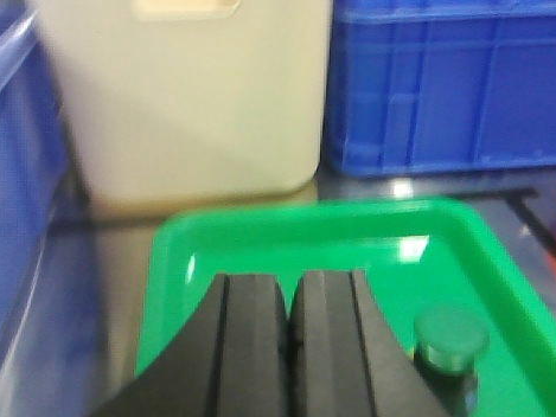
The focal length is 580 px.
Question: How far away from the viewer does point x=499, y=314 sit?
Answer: 40.7 cm

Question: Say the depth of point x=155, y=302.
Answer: 39.4 cm

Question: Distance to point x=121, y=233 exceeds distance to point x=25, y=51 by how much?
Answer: 7.3 cm

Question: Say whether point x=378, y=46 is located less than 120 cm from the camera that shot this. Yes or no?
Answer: yes

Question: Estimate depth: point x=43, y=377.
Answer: 38.6 cm

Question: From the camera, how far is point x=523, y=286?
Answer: 40.1 cm

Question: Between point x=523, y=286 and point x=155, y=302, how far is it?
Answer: 24.7 cm

